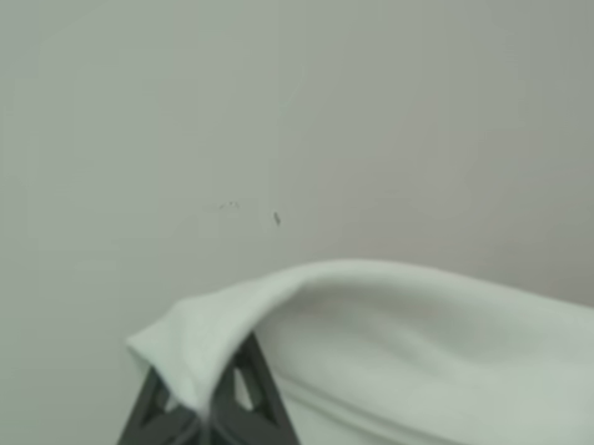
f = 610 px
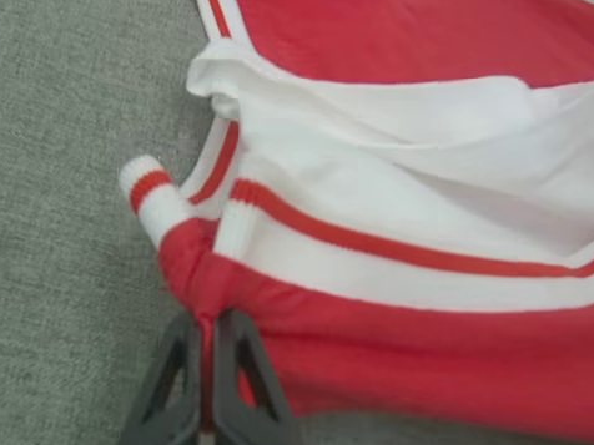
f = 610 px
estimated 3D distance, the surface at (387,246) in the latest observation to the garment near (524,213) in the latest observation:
4.8 cm
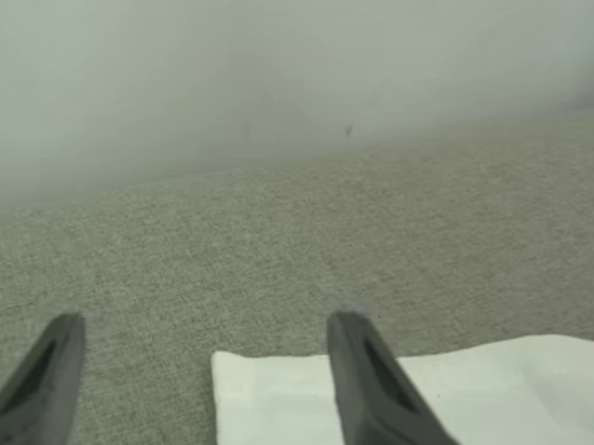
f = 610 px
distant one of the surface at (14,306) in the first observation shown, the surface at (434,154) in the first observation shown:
the surface at (434,154) in the first observation shown
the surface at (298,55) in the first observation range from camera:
38.7 cm
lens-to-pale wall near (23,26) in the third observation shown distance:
29.7 cm
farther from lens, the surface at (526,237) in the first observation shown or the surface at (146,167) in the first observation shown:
the surface at (526,237) in the first observation shown
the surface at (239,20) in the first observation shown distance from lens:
36.7 cm
